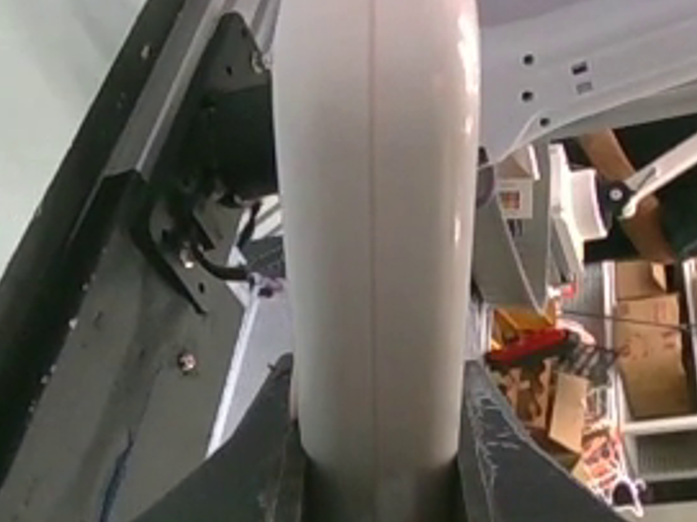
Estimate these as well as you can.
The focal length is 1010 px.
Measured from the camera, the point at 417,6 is 0.085 m away.
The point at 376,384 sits 0.099 m from the camera.
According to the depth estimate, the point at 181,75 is 0.556 m from the camera.
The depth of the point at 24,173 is 0.438 m.
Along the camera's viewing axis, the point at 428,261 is 0.091 m out.
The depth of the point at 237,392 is 0.569 m.
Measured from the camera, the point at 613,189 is 1.636 m away.
